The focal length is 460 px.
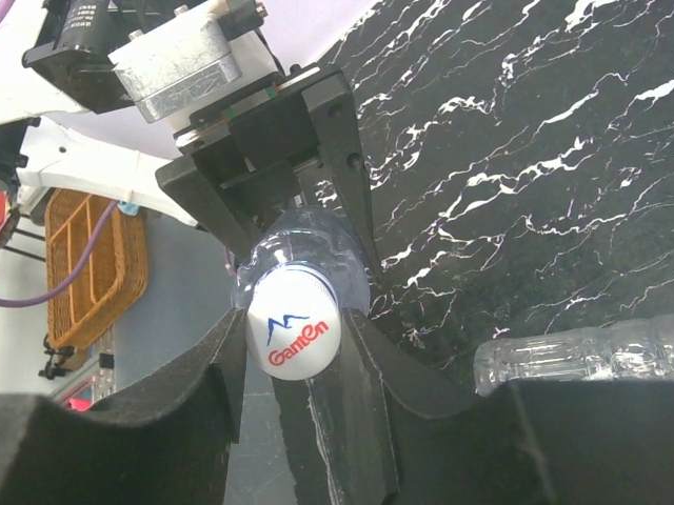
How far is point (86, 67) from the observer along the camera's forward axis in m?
0.256

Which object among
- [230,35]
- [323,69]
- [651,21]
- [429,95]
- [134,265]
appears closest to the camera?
[230,35]

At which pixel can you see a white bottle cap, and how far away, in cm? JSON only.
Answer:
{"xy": [295, 332], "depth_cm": 13.7}

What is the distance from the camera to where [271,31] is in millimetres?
725

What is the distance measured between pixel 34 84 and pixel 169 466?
34.2cm

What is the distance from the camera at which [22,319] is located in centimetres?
222.1

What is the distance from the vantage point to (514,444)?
0.033m

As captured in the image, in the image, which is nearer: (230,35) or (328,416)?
(230,35)

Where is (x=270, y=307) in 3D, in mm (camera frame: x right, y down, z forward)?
(-21, 17, 138)

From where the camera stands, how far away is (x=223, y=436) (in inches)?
3.28

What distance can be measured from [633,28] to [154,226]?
0.791 metres

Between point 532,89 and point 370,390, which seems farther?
point 532,89

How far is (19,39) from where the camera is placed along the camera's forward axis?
294mm

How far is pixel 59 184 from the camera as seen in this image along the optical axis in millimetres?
460

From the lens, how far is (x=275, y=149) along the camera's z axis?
24.6 centimetres

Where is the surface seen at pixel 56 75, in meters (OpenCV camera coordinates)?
(-0.170, -0.107, 0.262)

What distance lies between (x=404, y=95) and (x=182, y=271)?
0.466 m

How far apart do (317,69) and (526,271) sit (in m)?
0.299
